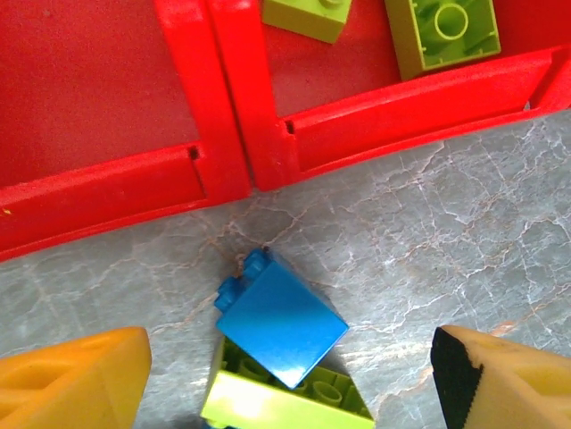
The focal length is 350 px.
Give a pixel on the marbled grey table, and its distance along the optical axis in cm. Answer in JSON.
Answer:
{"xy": [446, 232], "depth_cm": 16.3}

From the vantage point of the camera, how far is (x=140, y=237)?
0.493 ft

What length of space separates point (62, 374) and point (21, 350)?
0.357ft

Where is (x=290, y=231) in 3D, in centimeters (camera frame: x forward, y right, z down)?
(15.6, 0.4, 0.7)

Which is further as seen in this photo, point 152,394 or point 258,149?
point 152,394

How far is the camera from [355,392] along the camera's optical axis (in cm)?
13.8

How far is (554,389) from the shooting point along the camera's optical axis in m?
0.069

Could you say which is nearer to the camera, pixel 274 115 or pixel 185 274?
pixel 274 115

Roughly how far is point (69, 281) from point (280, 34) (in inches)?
5.43

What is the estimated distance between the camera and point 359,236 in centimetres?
15.9

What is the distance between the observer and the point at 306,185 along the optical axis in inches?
6.10

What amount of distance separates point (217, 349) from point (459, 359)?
0.105m

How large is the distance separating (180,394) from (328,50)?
164 mm

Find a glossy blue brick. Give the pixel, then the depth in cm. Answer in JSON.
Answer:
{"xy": [281, 322], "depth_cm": 12.5}

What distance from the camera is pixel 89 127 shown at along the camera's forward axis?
142 millimetres

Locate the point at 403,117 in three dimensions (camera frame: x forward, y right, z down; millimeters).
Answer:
(115, 40, -32)

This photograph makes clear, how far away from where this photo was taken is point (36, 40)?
0.452 ft

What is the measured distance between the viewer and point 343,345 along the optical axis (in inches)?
6.38

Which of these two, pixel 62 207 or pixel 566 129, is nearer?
pixel 62 207
